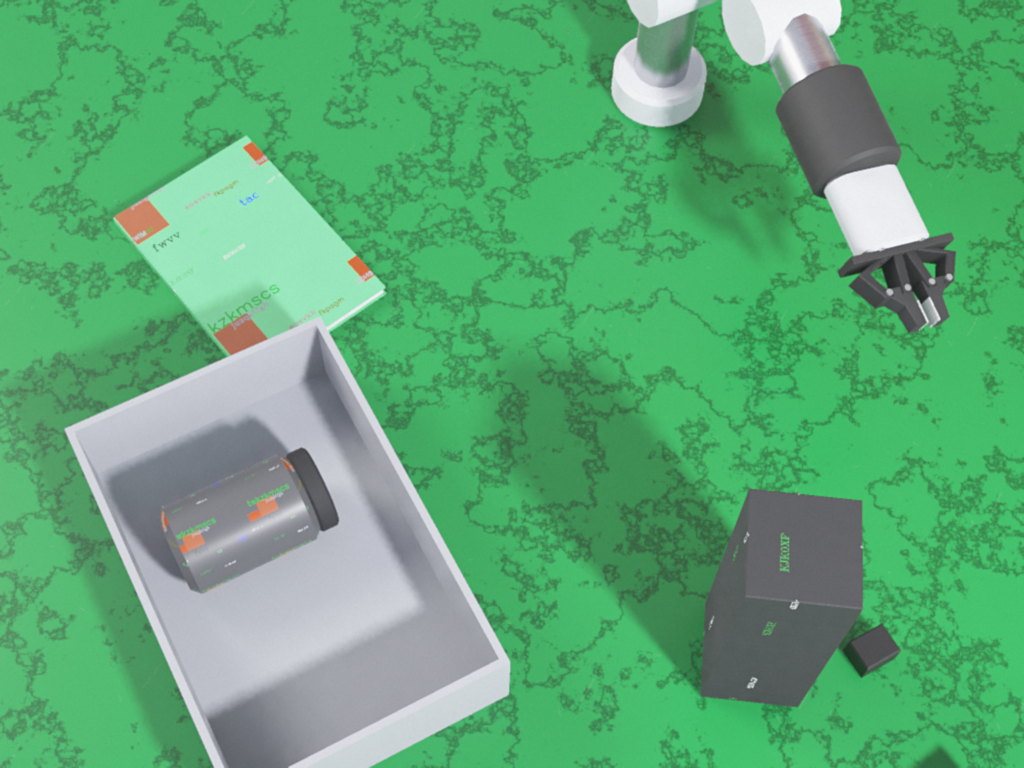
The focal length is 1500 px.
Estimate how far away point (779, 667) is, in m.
0.99
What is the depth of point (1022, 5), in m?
1.37
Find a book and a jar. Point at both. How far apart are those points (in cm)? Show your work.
Book: pixel (247, 251), depth: about 122.1 cm
Jar: pixel (248, 519), depth: about 104.9 cm
Offset in the image plane: about 20.5 cm
Depth offset = 122.1 - 104.9 = 17.2 cm
Straight-line distance = sqrt(offset in the image plane^2 + depth offset^2) = sqrt(20.5^2 + 17.2^2) = 26.8 cm
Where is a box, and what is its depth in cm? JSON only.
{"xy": [782, 596], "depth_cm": 88.1}
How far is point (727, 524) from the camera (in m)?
1.13
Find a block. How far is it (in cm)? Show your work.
Pixel: (871, 650)
Opposite edges: (850, 662), (892, 638)
Size in the image = sqrt((892 - 850)^2 + (662 - 638)^2) = 48 px
Actual size: about 3.4 cm
Depth = focal length * actual size / size in the image = 1500 * 3.4 / 48 = 106.2 cm
